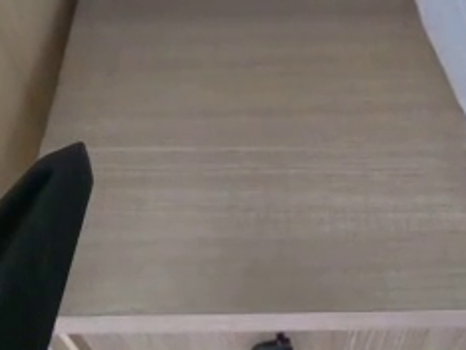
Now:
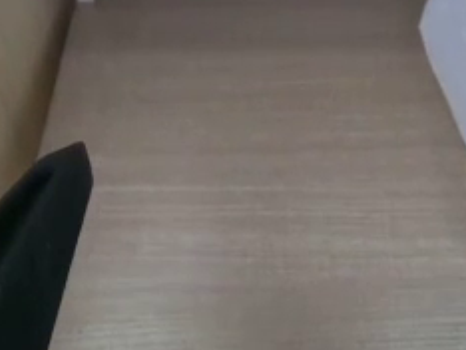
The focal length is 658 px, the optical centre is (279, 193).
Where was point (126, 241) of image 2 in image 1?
[134, 197]
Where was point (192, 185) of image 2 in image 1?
[197, 146]
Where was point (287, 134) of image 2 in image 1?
[289, 98]
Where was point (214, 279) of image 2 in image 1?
[219, 232]
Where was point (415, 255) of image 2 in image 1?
[412, 210]
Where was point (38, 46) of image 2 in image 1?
[48, 16]
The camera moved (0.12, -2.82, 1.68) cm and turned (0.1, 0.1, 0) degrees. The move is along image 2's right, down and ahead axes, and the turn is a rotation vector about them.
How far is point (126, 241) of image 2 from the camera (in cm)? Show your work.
Same point in image 1: (134, 197)
Lens distortion: small
Without the rotation = (134, 197) rotated by (-0.1, -0.1, 0) degrees = (133, 198)
Parallax in y = 198 - 241 = -43 px
Pixels from centre = 198 - 193 = 5 px
Depth = (focal length * move down - pixels from centre * move ahead) / parallax = (658 * (-2.82) - 5 * 1.68) / (-43) = (-1855.56 - 8.4) / (-43) = -1863.96 / (-43) = 43.3 cm
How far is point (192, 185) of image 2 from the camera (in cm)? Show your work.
Same point in image 1: (197, 146)
Lens distortion: small
Without the rotation = (197, 146) rotated by (-0.1, -0.1, 0) degrees = (196, 147)
Parallax in y = 147 - 185 = -38 px
Pixels from centre = 147 - 193 = -46 px
Depth = (focal length * move down - pixels from centre * move ahead) / parallax = (658 * (-2.82) - (-46) * 1.68) / (-38) = (-1855.56 - (-77.28)) / (-38) = -1778.28 / (-38) = 46.8 cm
